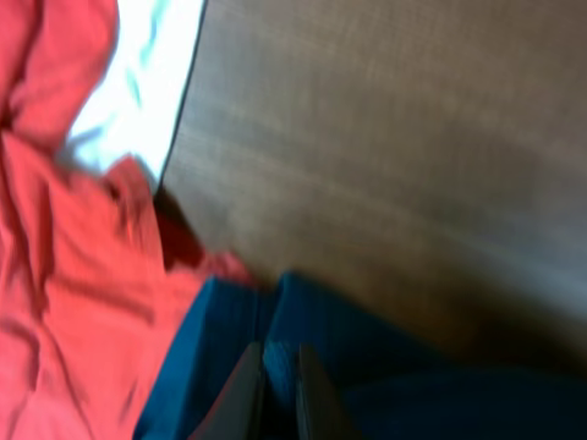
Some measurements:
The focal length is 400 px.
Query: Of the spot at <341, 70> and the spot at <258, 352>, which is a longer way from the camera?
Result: The spot at <341, 70>
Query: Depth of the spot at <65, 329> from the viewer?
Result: 22.3 centimetres
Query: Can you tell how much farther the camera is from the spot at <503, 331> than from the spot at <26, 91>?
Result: 3.8 centimetres
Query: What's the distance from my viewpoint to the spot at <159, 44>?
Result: 20.8 centimetres
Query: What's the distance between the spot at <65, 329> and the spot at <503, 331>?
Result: 25.6 centimetres
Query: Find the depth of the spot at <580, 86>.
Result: 21.4 centimetres
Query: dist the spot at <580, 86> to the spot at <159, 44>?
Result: 22.5 centimetres
